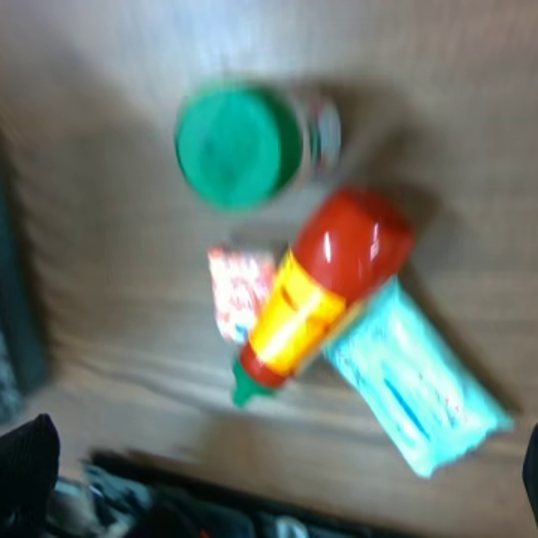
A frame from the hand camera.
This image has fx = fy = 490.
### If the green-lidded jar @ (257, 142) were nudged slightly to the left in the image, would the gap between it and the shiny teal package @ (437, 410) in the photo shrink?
No

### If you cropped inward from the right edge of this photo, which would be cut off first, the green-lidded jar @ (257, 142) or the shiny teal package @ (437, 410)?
The shiny teal package

